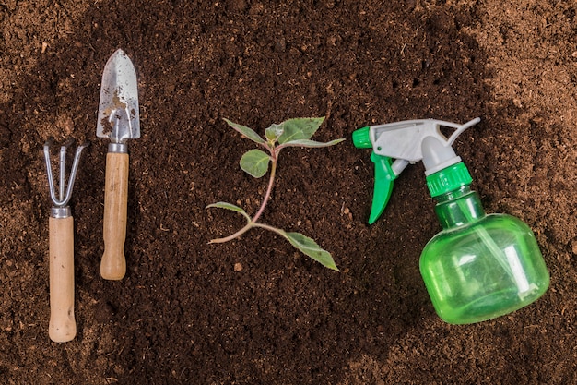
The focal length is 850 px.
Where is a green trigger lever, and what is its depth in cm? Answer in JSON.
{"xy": [381, 185], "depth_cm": 74.3}
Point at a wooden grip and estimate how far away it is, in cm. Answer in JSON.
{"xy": [115, 216], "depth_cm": 73.7}
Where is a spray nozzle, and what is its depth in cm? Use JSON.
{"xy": [406, 151], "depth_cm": 71.9}
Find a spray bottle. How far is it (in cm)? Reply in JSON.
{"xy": [467, 233], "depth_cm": 71.8}
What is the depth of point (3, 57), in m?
0.760
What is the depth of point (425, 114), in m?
0.751
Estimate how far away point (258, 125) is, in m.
0.756
